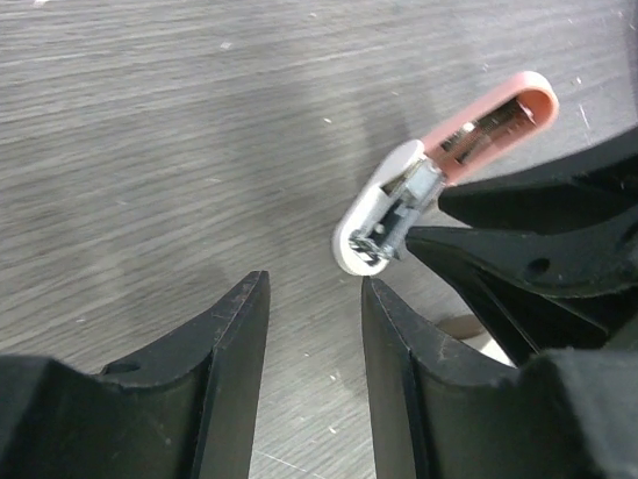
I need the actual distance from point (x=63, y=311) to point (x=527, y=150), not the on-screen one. 0.258 metres.
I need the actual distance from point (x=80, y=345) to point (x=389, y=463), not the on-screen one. 0.112 metres.
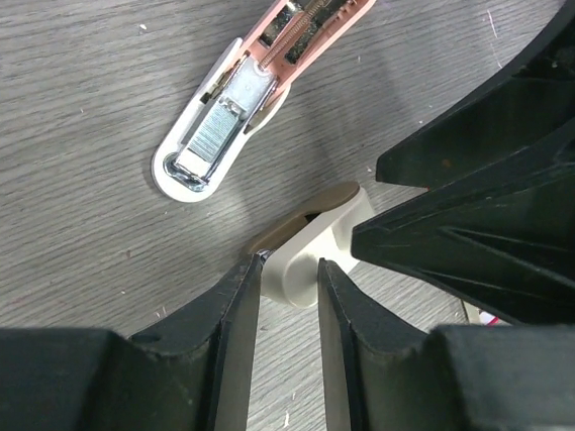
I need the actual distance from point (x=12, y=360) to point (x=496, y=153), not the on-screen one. 0.176 metres.
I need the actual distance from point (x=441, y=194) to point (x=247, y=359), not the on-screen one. 0.077 metres.
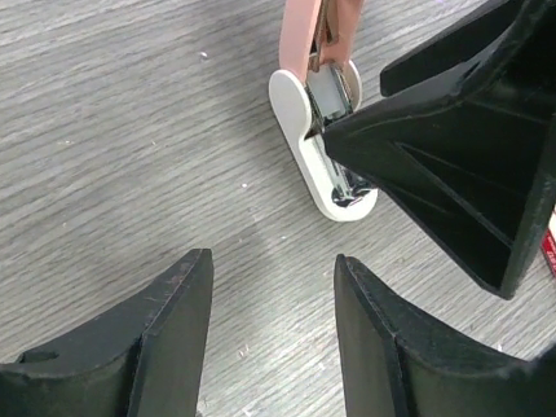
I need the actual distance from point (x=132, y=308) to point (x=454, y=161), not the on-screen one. 0.093 metres.
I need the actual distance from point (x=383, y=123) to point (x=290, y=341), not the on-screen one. 0.095 metres.
